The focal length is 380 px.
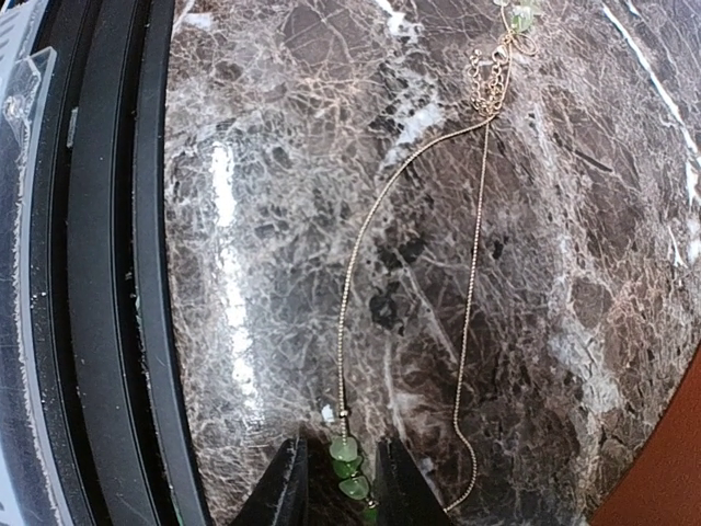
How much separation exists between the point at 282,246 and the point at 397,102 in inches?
2.26

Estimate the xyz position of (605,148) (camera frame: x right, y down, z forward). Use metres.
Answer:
(0.096, -0.042, 0.108)

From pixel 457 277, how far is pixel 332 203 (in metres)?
0.041

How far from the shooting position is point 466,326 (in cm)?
10.1

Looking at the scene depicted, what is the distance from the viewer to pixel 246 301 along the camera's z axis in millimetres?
102

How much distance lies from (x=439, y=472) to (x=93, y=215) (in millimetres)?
135

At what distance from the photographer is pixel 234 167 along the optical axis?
10.7 cm

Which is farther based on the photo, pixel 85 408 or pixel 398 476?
pixel 85 408

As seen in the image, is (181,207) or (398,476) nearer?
(398,476)

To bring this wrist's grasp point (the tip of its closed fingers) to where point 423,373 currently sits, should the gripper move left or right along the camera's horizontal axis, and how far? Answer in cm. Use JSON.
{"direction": "right", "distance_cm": 2.3}

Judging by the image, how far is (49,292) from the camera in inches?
4.02

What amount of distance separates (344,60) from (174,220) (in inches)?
2.95

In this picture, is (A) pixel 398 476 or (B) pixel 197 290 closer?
(A) pixel 398 476

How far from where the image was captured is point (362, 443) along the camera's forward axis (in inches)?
3.81

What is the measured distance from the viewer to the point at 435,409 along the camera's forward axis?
0.098 m

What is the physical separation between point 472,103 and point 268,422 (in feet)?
0.381

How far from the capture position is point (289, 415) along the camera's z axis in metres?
0.098

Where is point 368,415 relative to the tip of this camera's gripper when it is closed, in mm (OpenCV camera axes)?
(7, -10, 4)

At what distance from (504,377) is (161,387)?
101 mm

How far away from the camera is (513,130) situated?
109 millimetres

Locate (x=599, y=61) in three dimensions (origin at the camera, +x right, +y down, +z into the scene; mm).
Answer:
(107, -83, 114)

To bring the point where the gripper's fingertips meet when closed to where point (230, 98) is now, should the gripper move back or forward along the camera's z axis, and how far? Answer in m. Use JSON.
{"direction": "forward", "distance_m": 0.017}

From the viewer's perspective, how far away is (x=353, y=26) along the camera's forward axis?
115mm

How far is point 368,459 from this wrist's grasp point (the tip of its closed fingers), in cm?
0.8

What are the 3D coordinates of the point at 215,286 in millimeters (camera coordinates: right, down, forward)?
(-36, 6, 103)
